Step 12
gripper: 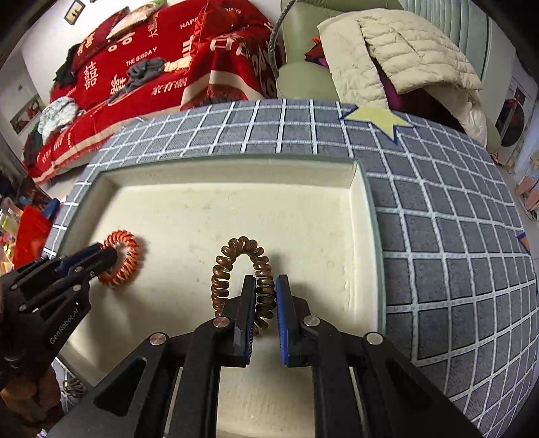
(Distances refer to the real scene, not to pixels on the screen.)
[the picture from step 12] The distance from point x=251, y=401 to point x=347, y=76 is 60.8 cm.
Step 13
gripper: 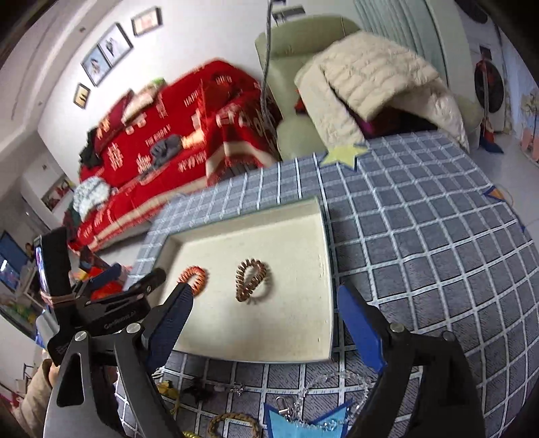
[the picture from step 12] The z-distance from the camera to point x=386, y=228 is 15.1 cm.
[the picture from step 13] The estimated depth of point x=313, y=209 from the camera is 29.4 cm.
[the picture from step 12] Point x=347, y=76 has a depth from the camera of 37.9 cm.
